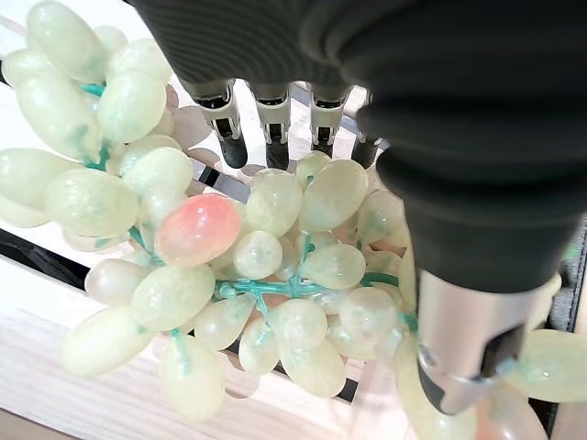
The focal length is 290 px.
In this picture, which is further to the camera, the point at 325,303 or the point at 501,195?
the point at 325,303

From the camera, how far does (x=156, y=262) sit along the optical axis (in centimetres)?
12.7

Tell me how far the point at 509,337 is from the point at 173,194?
12.6 centimetres

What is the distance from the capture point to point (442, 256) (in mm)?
63

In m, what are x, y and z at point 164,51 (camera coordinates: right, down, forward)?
(-0.035, -0.048, 0.075)

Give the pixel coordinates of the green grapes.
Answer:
(249, 265)

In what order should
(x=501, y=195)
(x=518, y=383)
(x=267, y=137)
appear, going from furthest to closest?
(x=267, y=137) > (x=518, y=383) > (x=501, y=195)

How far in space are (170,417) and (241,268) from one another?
0.116 m

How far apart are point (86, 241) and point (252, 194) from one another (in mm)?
81

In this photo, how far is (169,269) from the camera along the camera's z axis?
11.7 cm

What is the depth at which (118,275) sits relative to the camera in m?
0.127

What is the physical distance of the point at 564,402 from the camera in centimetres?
9.8

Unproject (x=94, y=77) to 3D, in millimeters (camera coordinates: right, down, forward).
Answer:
(-96, -75, 135)

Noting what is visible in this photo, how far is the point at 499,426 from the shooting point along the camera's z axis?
0.321ft

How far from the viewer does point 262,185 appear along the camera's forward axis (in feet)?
0.431

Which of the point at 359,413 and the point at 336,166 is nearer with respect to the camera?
the point at 336,166

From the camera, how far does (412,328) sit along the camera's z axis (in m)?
0.118
